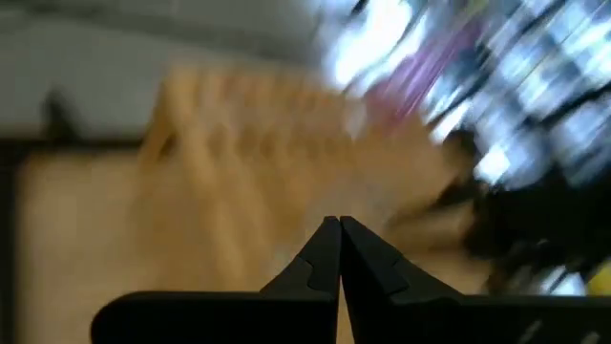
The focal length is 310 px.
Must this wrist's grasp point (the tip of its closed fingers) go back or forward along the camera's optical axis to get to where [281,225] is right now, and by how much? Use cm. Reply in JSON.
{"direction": "forward", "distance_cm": 13.8}

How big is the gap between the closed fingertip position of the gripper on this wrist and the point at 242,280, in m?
0.12

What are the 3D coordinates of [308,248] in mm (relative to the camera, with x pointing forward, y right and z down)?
(78, 0, 19)

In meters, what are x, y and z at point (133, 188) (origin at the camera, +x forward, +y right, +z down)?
(0.359, -0.205, 0.016)

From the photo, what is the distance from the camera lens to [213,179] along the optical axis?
233 mm

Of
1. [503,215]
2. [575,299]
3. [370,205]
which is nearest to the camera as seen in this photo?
[575,299]

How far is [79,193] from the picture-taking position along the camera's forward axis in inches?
12.98

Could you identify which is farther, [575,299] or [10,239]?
[10,239]

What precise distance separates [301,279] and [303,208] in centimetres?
20.6

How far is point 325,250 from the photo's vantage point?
76 mm

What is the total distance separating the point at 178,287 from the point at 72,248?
0.11m

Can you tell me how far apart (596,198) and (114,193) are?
1.508ft

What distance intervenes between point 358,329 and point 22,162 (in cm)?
39.3

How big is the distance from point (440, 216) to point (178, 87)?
252 mm

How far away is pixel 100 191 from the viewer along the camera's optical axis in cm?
34.1

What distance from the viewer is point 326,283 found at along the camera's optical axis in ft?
0.20

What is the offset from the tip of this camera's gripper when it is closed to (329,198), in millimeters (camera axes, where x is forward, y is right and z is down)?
(183, 10, 3)

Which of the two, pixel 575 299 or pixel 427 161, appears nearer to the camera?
pixel 575 299

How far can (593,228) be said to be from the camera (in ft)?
0.77

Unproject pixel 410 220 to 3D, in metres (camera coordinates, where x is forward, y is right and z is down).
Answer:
(0.296, 0.098, 0.043)

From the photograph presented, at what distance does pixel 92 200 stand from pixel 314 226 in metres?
0.25

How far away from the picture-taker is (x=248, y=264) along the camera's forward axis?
0.22m

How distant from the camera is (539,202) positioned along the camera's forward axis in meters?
0.25

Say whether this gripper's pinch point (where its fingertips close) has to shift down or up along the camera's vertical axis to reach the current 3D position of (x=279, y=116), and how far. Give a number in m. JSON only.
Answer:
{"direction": "up", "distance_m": 0.078}

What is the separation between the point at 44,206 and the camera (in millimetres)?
308

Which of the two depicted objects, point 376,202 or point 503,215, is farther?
point 376,202

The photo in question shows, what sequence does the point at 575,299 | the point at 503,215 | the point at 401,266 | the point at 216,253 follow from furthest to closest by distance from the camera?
the point at 503,215 > the point at 216,253 > the point at 401,266 > the point at 575,299
